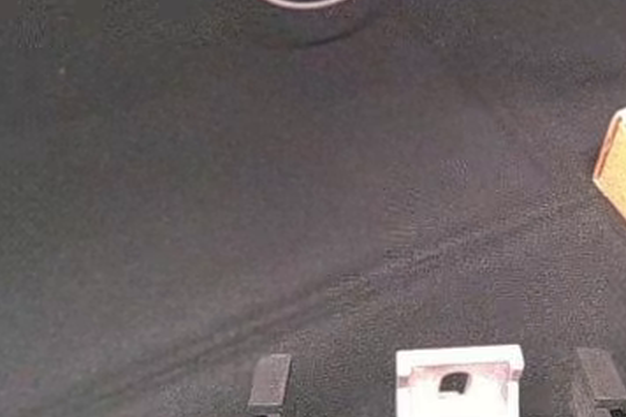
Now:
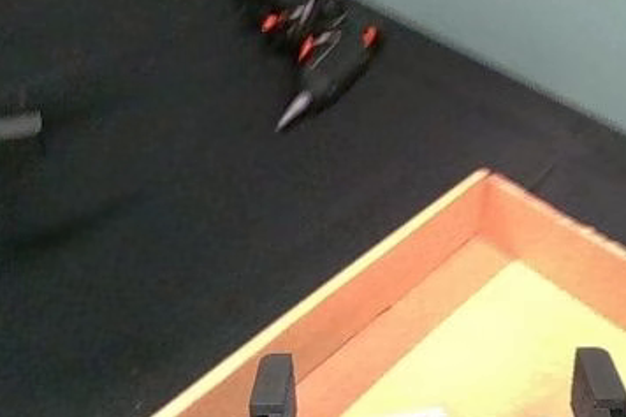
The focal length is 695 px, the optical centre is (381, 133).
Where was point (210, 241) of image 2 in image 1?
out of view
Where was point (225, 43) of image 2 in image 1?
out of view
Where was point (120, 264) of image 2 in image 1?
[566, 3]
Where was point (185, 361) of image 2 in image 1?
out of view
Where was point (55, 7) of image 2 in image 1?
out of view
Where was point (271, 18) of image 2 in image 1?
out of view
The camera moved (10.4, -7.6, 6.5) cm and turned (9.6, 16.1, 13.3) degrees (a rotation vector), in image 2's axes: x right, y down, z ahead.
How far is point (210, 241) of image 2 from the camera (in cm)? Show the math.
Same point in image 1: out of view, so can't triangulate
Depth by eye ≈ 34.0 cm
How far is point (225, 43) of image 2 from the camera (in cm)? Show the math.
Same point in image 1: out of view, so can't triangulate
Depth by eye ≈ 48.4 cm
